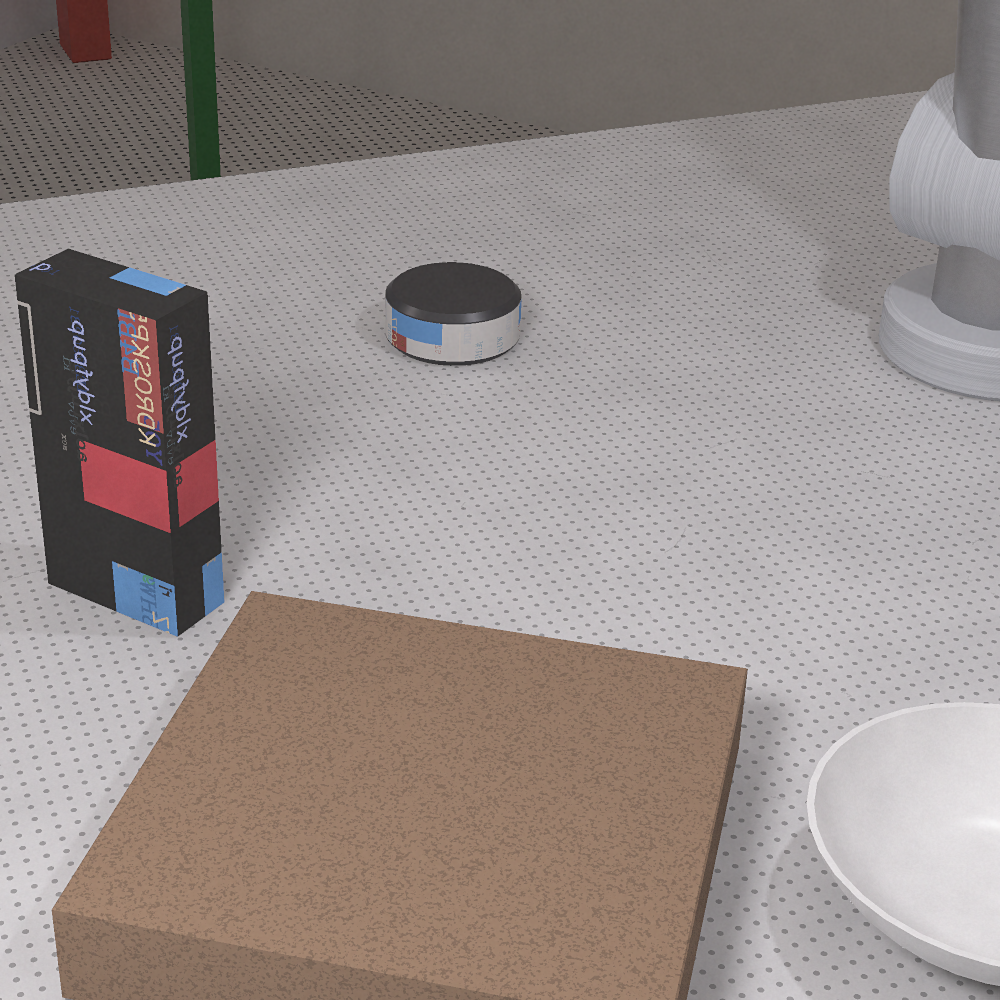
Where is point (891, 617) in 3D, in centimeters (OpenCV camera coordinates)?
(19.6, 5.9, 97.4)

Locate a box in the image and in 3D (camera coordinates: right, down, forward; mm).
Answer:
(411, 820), at (-35, 125, 761)

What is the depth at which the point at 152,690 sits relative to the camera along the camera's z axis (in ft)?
2.970

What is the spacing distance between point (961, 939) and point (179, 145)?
3157 millimetres

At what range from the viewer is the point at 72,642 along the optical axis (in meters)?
0.936

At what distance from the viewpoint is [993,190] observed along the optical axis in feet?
3.705

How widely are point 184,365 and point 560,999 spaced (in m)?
0.350

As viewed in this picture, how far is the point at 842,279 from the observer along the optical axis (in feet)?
4.345

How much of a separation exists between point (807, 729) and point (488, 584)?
0.186m

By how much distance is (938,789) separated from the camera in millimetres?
837

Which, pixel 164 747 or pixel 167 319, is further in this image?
pixel 167 319

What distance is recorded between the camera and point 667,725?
2.684ft

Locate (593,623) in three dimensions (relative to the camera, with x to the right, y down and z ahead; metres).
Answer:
(0.046, 0.061, 0.962)

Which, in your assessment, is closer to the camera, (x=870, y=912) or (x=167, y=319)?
(x=870, y=912)

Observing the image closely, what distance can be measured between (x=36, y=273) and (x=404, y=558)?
24.1 cm

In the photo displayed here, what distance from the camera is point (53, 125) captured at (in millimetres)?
3781

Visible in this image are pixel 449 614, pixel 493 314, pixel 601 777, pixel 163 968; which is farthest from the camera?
pixel 493 314

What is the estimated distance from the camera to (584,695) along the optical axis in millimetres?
834
